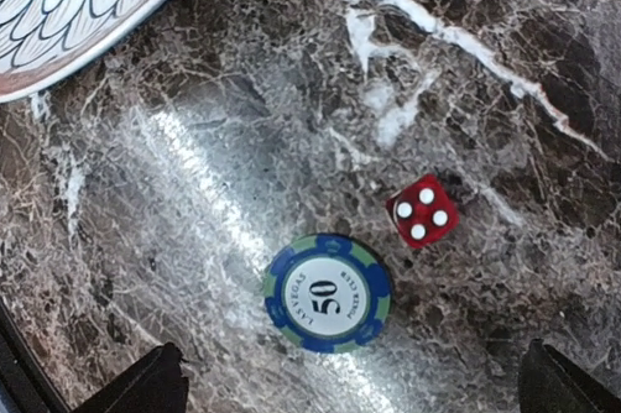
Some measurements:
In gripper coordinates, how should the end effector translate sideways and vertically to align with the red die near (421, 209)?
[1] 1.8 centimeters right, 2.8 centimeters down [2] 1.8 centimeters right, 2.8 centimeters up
2
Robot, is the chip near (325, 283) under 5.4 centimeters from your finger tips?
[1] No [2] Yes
2
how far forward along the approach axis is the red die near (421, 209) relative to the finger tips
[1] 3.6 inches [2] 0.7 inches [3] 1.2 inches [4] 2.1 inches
3
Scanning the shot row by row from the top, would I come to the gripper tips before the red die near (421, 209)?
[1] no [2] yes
1
